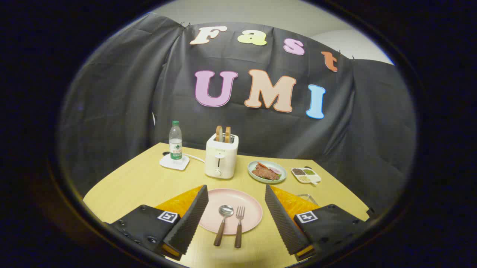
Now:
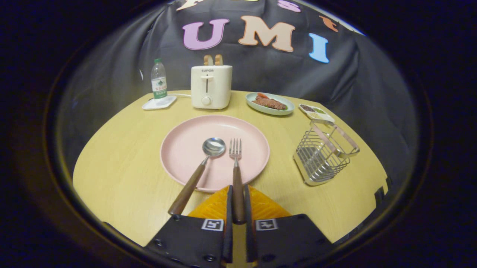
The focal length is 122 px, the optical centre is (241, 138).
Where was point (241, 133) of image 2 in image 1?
[243, 201]
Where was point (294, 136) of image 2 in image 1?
hidden
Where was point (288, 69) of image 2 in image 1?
[286, 131]
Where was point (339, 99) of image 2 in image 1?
[331, 152]
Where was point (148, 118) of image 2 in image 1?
[167, 177]
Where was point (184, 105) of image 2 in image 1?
[197, 169]
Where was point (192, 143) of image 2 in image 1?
[210, 208]
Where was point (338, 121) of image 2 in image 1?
[325, 177]
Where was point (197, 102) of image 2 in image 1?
[210, 172]
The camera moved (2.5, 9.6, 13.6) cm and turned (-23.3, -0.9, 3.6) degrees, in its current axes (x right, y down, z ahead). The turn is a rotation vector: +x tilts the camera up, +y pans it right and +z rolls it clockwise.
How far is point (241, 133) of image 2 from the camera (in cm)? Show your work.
Match in image 1: (243, 201)
Lens distortion: too large to triangulate
Depth ~ 28.7 cm
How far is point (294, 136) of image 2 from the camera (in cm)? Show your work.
Match in image 1: hidden, so can't triangulate
Depth ~ 32.5 cm
